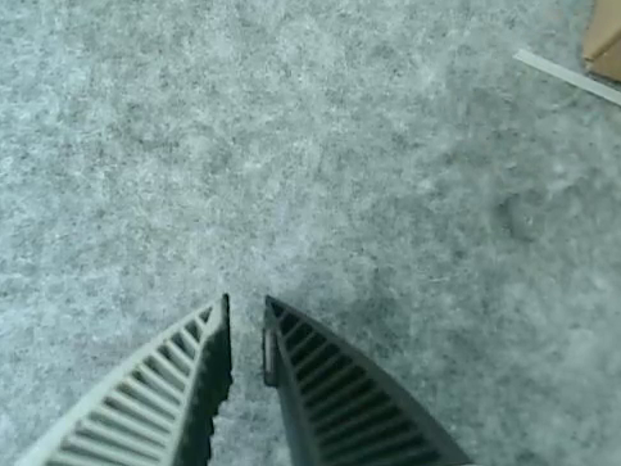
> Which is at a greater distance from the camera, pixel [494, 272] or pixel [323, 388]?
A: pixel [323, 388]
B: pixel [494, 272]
B
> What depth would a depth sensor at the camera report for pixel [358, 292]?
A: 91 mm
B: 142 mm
B
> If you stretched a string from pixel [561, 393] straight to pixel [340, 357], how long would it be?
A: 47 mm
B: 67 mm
B
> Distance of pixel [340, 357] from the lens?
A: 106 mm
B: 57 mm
A
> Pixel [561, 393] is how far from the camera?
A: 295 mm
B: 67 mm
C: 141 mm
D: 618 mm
C
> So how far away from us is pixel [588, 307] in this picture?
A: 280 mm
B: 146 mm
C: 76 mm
B
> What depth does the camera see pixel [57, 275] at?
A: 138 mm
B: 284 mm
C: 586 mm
A
